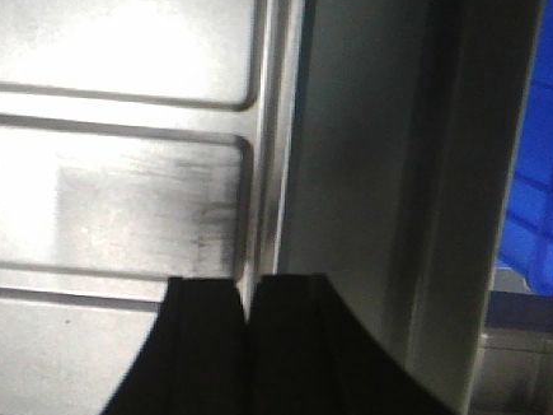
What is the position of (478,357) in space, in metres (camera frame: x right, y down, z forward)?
(0.055, 0.040, 0.180)

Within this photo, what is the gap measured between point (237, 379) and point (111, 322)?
0.09 m

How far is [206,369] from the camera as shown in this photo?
0.294 feet

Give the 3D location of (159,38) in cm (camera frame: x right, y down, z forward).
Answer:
(-2.6, -3.8, 13.6)

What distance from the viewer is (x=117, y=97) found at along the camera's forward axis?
0.464 feet

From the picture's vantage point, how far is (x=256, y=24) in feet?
0.45

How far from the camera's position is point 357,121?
15.0 cm

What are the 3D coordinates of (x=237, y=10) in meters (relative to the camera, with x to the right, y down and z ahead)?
(-0.009, -0.043, 0.135)

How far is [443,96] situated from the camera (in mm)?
149

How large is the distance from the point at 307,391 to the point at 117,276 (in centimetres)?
8.6

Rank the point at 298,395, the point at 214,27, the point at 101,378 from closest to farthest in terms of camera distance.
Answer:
the point at 298,395
the point at 214,27
the point at 101,378

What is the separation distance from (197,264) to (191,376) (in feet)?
0.24

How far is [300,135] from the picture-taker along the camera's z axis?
0.493ft

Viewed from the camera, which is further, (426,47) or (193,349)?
(426,47)

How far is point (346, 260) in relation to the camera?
0.16 meters

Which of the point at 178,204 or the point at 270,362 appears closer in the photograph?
the point at 270,362

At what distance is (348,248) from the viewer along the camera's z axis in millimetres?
162

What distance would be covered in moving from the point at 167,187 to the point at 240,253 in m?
0.03

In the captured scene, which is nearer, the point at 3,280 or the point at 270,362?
the point at 270,362

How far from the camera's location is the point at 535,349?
22.4cm

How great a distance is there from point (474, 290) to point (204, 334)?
0.09 meters

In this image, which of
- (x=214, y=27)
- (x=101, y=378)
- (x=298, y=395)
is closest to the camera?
(x=298, y=395)

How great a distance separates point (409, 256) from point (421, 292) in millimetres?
11
